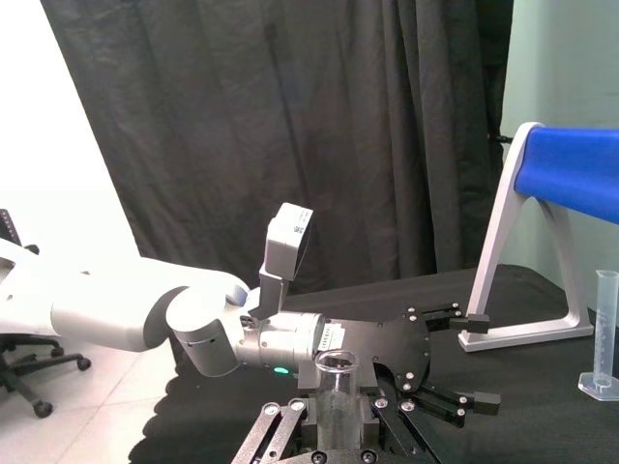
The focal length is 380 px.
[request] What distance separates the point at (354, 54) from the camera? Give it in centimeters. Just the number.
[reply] 102
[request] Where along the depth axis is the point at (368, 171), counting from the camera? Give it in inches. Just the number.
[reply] 42
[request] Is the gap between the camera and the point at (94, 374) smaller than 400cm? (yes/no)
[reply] Yes
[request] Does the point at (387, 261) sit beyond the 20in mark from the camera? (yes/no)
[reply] Yes
